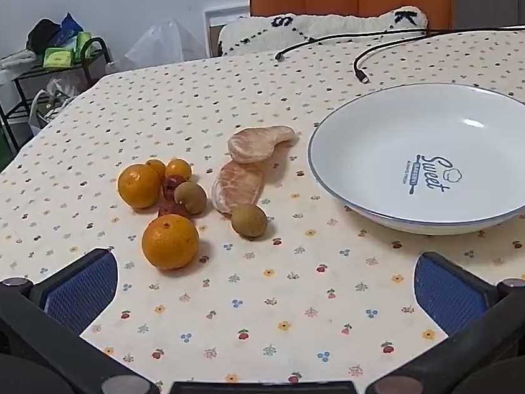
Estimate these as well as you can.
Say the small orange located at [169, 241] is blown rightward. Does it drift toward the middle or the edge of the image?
the middle

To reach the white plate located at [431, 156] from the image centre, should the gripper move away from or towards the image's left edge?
away from

